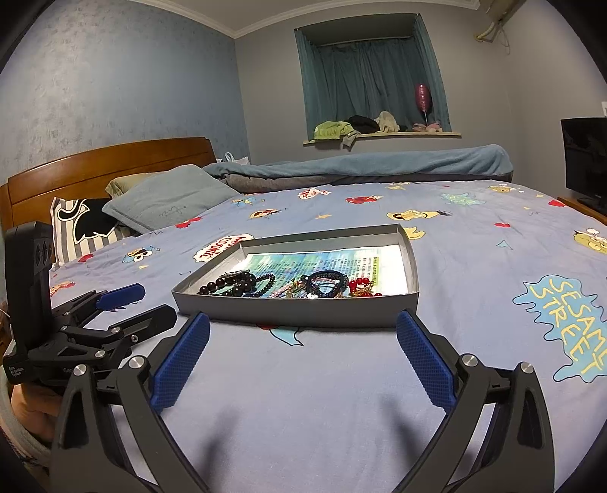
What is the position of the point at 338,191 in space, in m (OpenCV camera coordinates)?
(0.166, -0.249, 0.976)

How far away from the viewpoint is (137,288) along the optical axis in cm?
20.5

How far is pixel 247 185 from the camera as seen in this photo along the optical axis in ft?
4.322

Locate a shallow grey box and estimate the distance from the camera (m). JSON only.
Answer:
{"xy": [299, 313], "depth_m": 0.211}

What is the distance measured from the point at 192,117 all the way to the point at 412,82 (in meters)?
2.452

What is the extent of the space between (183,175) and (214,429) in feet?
4.304

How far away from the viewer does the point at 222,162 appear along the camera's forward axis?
1.433m

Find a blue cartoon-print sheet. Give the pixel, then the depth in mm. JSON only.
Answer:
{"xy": [474, 266], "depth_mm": 238}

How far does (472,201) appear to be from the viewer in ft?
1.735

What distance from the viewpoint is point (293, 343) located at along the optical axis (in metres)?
0.197

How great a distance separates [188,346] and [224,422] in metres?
0.086

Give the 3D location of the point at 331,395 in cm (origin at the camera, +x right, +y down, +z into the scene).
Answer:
(2.1, 10.0, 13.6)

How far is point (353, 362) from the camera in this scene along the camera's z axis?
161mm

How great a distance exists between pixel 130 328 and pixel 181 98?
2074 millimetres

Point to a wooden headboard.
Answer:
(94, 167)

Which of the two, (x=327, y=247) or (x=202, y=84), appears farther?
(x=202, y=84)

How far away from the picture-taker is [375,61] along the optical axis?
80.99 inches

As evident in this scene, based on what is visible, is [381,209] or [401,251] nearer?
[401,251]

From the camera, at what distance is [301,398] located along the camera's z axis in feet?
0.451
